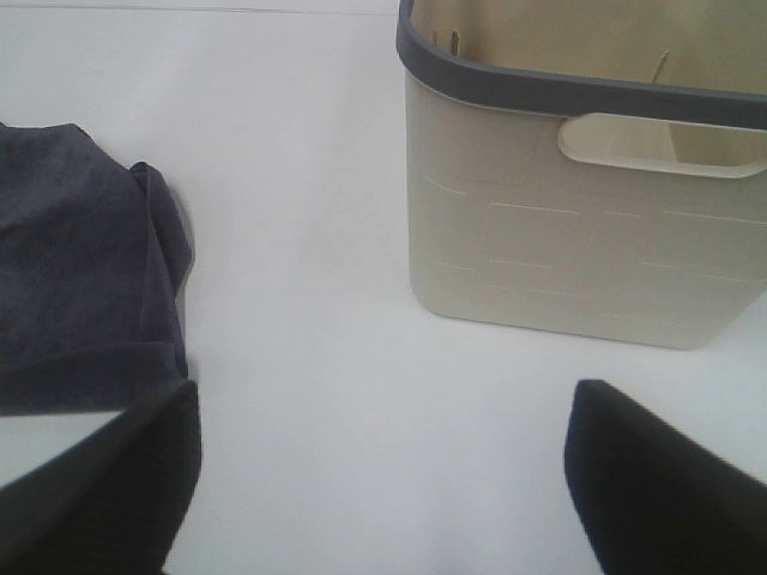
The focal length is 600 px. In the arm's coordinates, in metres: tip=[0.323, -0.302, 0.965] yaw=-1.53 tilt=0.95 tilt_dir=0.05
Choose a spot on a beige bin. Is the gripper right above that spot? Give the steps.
Beige bin: at (577, 86)
Spot straight below the gripper: below the picture
Gap right in the picture ≈ 0.080 m
Gap up in the picture ≈ 0.155 m
Picture right, in the arm's axes = (cos(yaw), sin(yaw)) = (cos(-1.53), sin(-1.53)) = (0.041, -0.999)
Picture up, in the arm's axes = (-sin(yaw), cos(yaw)) = (0.999, 0.041)
Move = gap right · picture right + gap up · picture up = 0.080 · (0.041, -0.999) + 0.155 · (0.999, 0.041) = (0.158, -0.074) m
New position = tip + move = (0.323, -0.302) + (0.158, -0.074) = (0.481, -0.376) m
Distance to move = √(0.158² + (-0.074)²) = 0.174 m
Lined up (within 0.02 m)? 0.174 ≥ 0.02, so no
